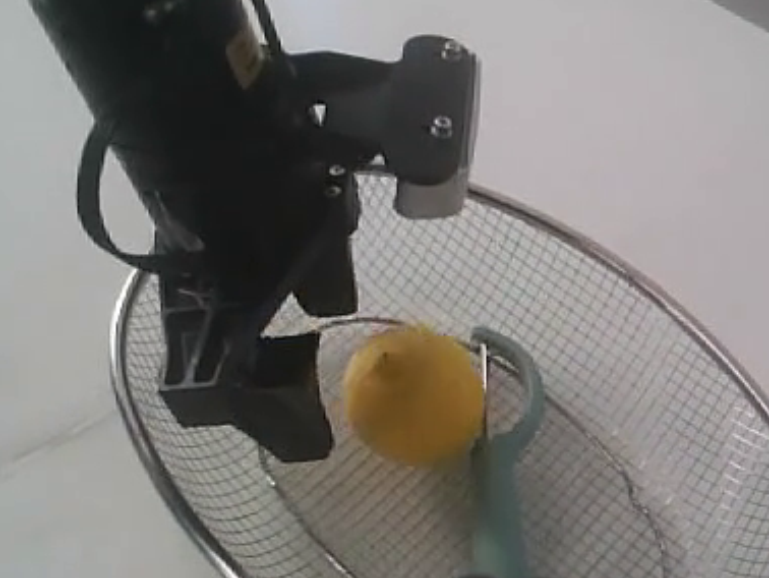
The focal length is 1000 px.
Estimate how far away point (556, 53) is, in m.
0.635
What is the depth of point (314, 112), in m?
0.303
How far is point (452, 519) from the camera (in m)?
0.441
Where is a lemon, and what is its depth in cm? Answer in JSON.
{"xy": [413, 393], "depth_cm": 39.6}
